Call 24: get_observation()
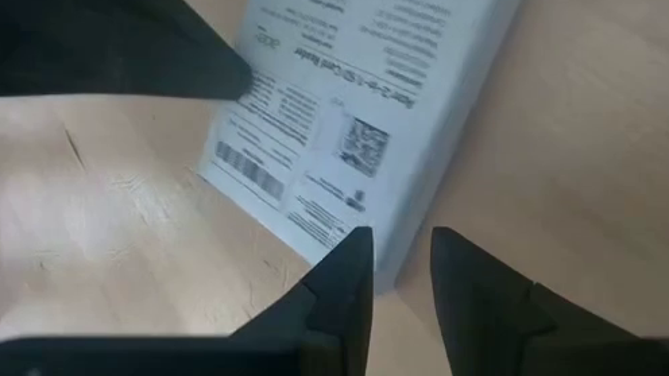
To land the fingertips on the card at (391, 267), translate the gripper 0.1 inches left, 0.6 inches down and 0.6 inches forward.
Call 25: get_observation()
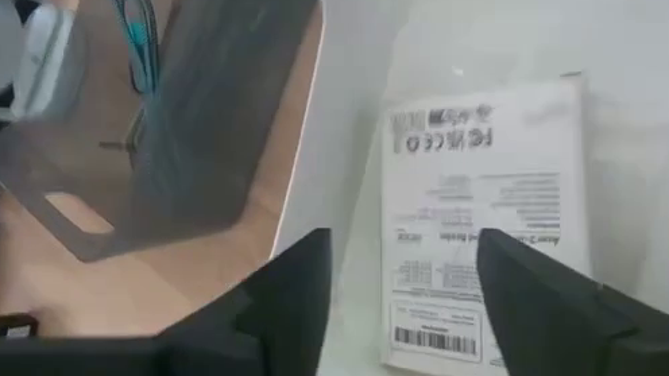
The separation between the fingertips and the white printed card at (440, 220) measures 2.9 inches.
